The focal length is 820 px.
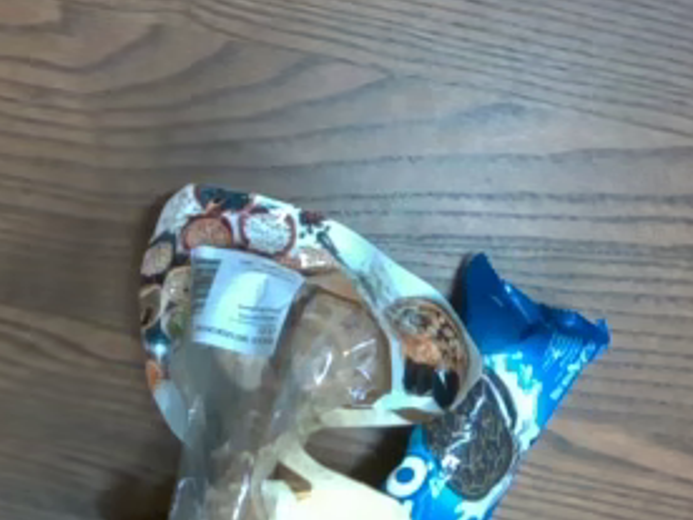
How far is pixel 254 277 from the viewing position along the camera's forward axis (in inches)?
11.45

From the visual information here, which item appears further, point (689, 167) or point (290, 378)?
point (689, 167)

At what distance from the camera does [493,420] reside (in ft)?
1.00

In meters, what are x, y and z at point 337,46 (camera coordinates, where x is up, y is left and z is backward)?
(0.084, 0.004, -0.328)

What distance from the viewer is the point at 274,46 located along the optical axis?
0.33 meters

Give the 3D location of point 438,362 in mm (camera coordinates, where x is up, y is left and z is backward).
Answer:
(-38, -33, -300)

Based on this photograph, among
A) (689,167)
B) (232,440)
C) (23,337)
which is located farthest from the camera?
(689,167)

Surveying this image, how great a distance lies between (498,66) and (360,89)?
5.6cm

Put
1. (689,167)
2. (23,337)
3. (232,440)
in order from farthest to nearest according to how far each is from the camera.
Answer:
1. (689,167)
2. (23,337)
3. (232,440)

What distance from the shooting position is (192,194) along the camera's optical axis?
0.31 metres

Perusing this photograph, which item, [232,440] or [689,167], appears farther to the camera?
[689,167]

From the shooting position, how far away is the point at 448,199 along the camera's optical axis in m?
0.34

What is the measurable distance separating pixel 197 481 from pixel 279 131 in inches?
5.48

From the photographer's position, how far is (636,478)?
0.35 metres

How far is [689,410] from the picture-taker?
348 mm

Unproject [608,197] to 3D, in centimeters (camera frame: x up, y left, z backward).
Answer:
(2.5, -10.5, -34.1)

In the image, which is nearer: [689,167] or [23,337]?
[23,337]

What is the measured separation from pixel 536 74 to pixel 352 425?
158mm

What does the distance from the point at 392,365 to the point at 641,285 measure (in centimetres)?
11.7

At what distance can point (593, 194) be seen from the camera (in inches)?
13.41

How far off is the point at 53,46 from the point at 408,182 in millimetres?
150

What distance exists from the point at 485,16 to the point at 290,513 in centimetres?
20.7

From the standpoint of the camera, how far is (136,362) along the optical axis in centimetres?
32.4
